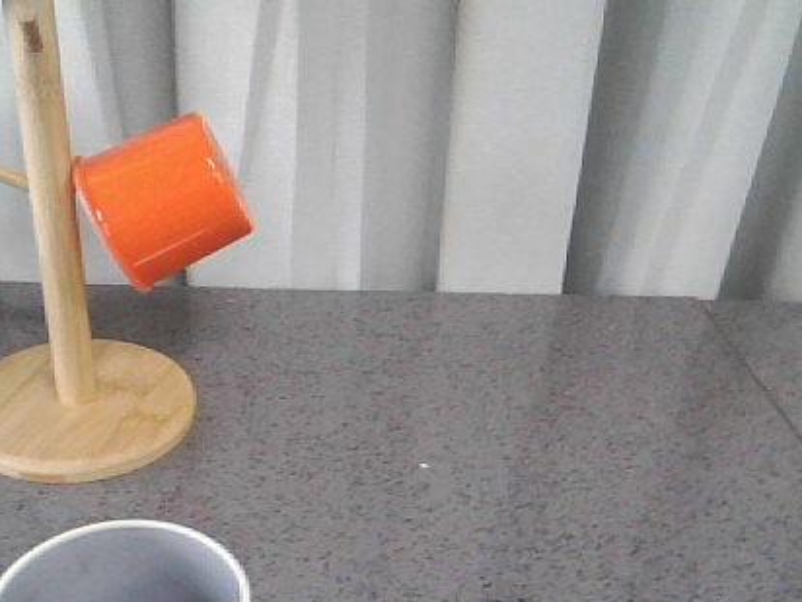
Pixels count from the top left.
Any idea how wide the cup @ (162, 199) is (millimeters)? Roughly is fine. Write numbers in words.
Seventy millimetres.
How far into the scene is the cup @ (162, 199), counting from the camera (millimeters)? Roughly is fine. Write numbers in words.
Four hundred seventy millimetres.
